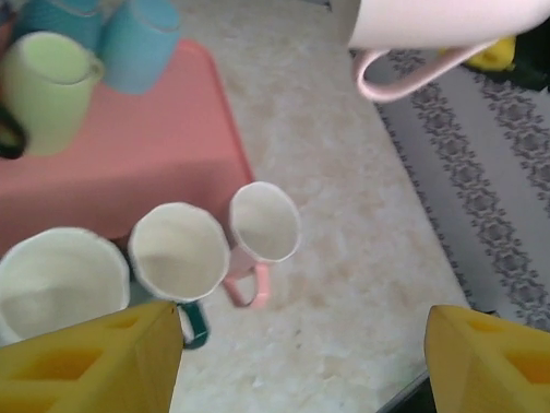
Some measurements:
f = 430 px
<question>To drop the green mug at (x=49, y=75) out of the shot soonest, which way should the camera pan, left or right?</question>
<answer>right</answer>
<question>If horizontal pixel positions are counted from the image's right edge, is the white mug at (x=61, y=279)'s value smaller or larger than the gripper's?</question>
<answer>larger</answer>
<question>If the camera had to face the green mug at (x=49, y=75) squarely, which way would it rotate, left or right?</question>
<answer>left</answer>
